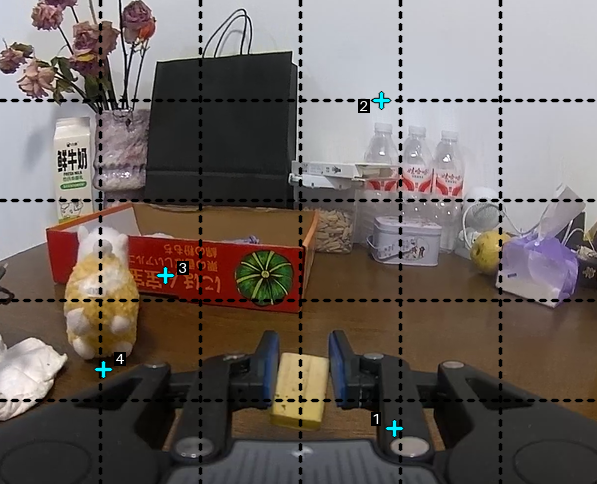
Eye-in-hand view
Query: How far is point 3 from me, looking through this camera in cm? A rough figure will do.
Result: 37
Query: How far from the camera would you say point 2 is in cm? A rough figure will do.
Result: 63
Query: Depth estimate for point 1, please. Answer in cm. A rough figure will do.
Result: 6
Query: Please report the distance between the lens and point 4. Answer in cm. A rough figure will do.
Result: 24
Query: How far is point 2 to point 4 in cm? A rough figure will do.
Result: 61
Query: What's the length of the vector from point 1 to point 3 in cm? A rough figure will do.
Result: 35
